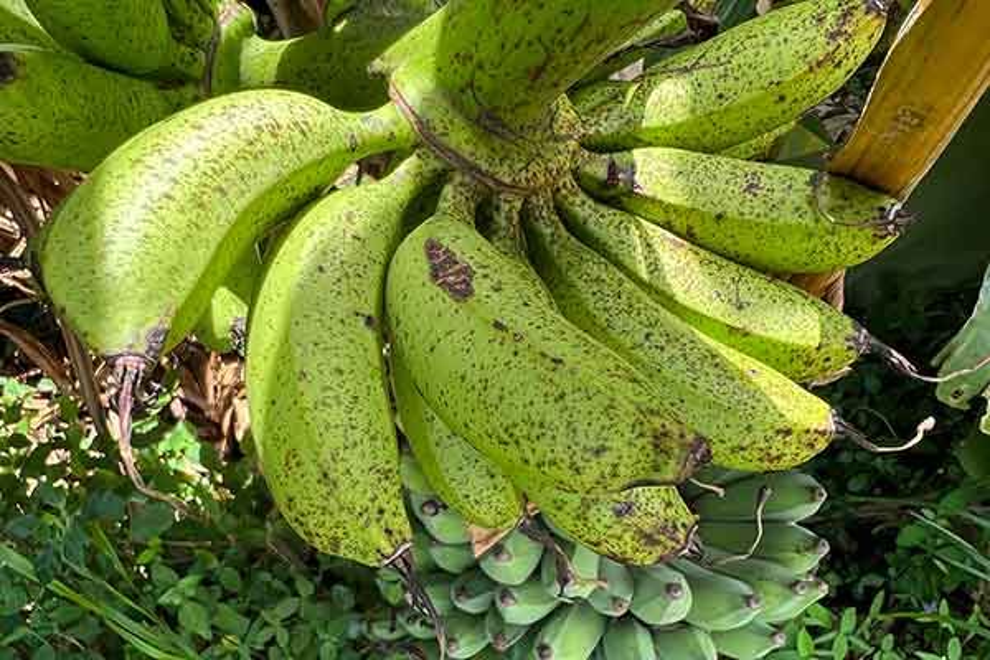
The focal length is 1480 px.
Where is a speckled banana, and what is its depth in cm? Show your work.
Location: (334, 372)
Opposite edges: (330, 553), (337, 193)
Size in pixels = √((337 − 330)² + (553 − 193)²) = 360 px
Real size ≈ 14.5 cm
Distance = focal length × real size / size in pixels = 1480 × 14.5 / 360 = 59.6 cm
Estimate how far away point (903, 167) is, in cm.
67.9
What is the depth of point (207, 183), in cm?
57.1
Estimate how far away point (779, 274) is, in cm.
74.6
